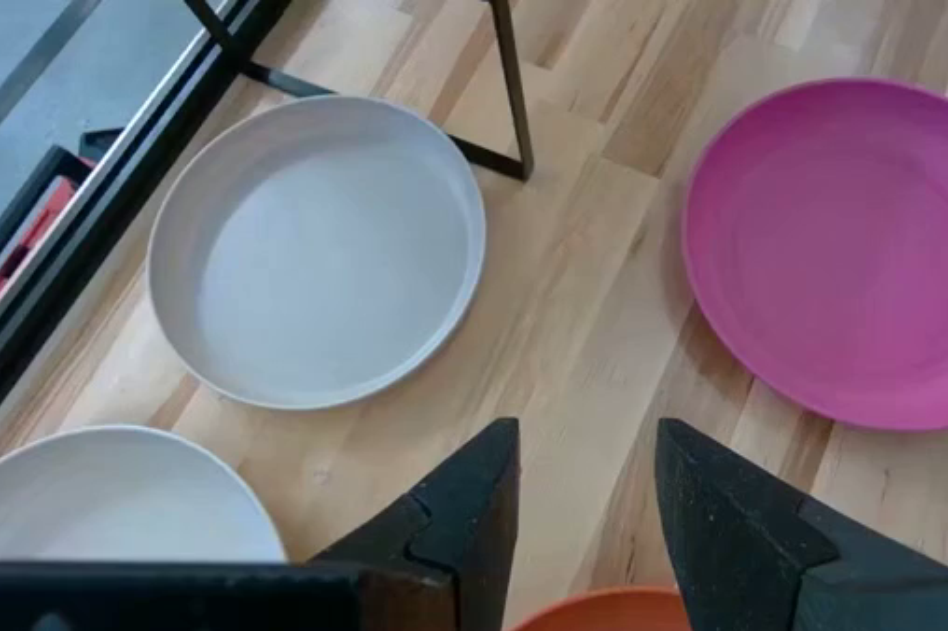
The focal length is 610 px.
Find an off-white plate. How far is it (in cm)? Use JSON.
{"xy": [316, 252], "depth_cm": 34.7}
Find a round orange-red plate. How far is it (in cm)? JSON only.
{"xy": [618, 628], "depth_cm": 27.0}
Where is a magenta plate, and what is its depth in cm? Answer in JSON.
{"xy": [879, 234], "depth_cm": 33.1}
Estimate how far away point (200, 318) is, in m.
0.338
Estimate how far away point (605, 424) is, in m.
0.310
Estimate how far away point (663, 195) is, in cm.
34.8
